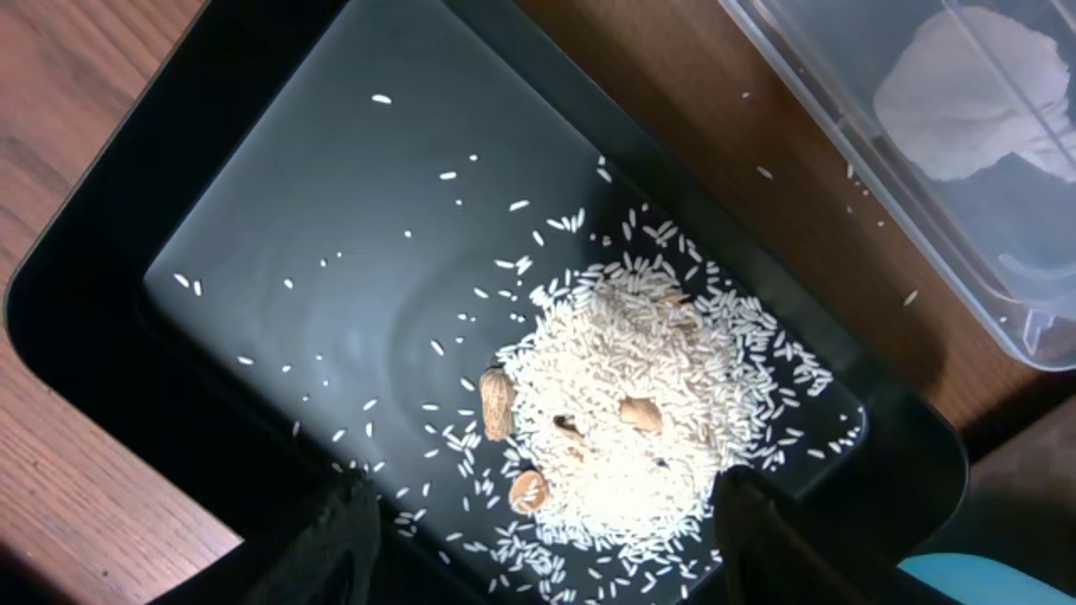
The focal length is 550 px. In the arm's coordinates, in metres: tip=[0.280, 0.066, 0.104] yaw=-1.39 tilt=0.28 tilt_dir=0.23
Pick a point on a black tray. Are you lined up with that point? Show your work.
Black tray: at (308, 204)
Spot straight below the gripper: (544, 343)
Offset right in the image ≈ -0.087 m
Offset up in the image ≈ 0.051 m
Image right, in the arm's axes = (cos(yaw), sin(yaw)) = (cos(-1.39), sin(-1.39)) = (0.180, -0.984)
Image up, in the arm's axes = (-sin(yaw), cos(yaw)) = (0.984, 0.180)
Move = offset right × image right + offset up × image up = -0.087 × (0.180, -0.984) + 0.051 × (0.984, 0.180) = (0.035, 0.095) m
Target = tip + move = (0.280, 0.066) + (0.035, 0.095) = (0.315, 0.161) m
Length of the move = √(0.035² + 0.095²) = 0.101 m
Lined up (within 0.02 m)? 0.101 ≥ 0.02, so no
